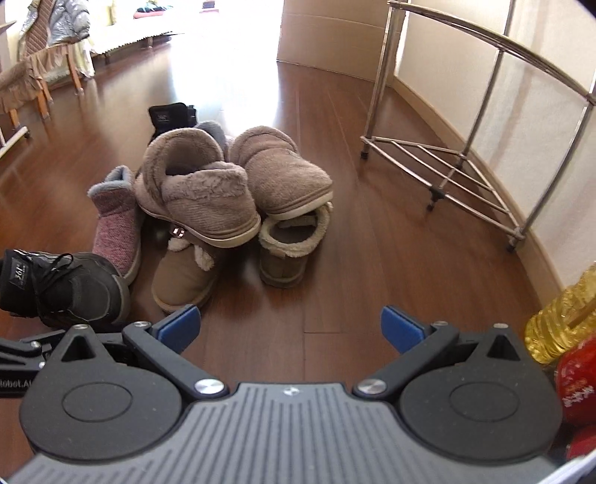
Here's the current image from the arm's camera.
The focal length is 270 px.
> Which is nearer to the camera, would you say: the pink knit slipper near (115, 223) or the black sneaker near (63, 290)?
black sneaker
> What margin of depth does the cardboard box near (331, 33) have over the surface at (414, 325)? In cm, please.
114.6
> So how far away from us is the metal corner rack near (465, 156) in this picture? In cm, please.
70.3
